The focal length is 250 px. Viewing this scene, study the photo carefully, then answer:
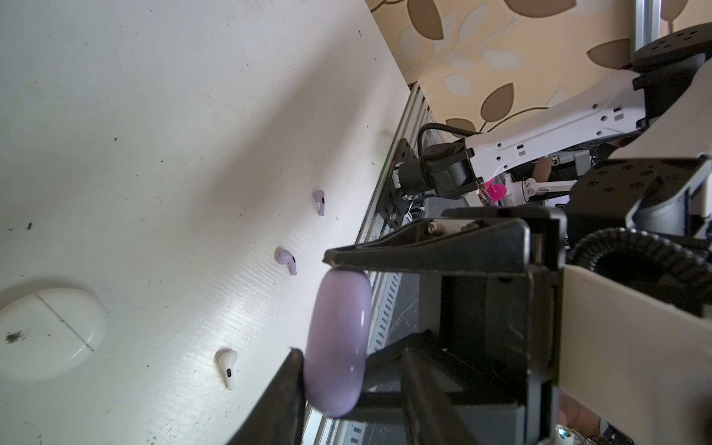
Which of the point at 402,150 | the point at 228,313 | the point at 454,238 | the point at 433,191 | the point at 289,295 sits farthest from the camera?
the point at 402,150

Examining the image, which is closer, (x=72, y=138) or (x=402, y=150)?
(x=72, y=138)

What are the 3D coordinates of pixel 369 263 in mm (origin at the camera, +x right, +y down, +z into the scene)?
(5, 15, 93)

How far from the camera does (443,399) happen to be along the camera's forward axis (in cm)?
7.0

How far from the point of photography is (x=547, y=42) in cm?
52.5

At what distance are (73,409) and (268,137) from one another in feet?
0.873

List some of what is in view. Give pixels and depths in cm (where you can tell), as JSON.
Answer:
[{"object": "lavender charging case", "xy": [338, 343], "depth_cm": 8.2}, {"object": "white earbud", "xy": [227, 366], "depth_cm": 22.8}, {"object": "closed white round case", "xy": [46, 331]}]

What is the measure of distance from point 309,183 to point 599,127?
38.2cm

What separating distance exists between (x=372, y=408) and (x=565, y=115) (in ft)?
1.335

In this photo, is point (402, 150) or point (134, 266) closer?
point (134, 266)

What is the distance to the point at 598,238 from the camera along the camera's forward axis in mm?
120

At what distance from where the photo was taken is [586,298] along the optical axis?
0.336 feet

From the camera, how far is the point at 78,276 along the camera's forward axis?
174 millimetres

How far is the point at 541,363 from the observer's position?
0.346 ft

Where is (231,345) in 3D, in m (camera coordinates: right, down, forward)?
(-0.121, 0.112, 0.241)

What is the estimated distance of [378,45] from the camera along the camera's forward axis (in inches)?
21.00

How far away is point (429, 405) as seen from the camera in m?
0.068

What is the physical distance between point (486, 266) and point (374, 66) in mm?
518
